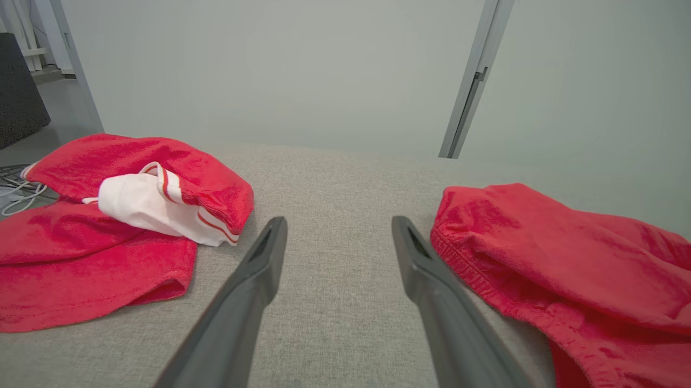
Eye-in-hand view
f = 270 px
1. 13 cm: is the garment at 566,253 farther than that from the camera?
yes
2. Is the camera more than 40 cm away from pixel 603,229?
no
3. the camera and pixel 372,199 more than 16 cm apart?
yes
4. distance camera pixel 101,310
~17.4 cm
